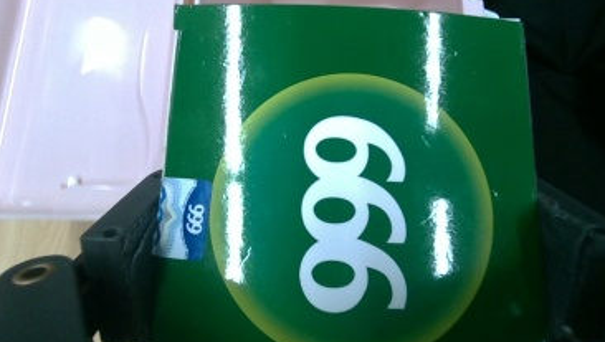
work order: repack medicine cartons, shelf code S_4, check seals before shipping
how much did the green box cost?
i can't tell the price of the box from this photo.

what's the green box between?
the black gripper's fingers

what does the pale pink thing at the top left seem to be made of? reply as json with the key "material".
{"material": "plastic"}

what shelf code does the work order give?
S_4

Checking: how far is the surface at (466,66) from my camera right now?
76 millimeters, roughly.

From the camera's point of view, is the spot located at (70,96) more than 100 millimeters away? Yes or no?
yes

